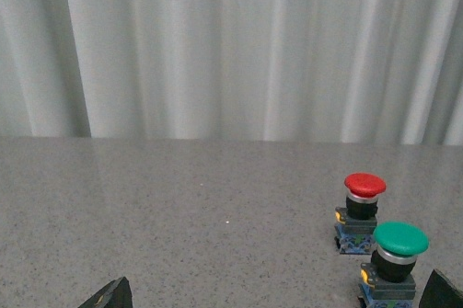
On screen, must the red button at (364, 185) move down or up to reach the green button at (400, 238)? Down.
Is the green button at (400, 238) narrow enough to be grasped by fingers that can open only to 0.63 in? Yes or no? No.
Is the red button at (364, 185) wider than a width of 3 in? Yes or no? No.
